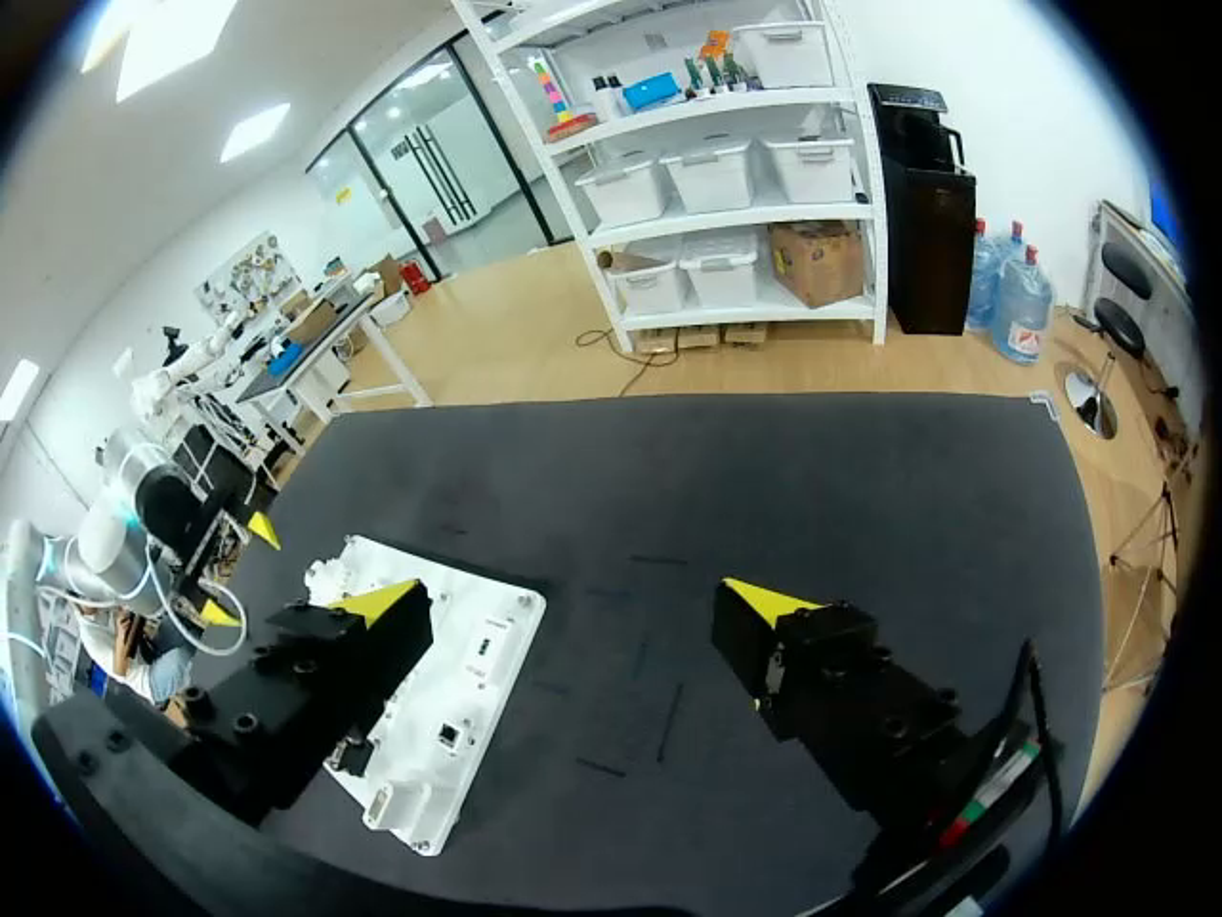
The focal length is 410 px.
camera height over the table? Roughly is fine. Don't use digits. twenty-seven centimetres
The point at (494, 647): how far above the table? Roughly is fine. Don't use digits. three centimetres
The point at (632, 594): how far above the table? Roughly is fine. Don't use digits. zero centimetres
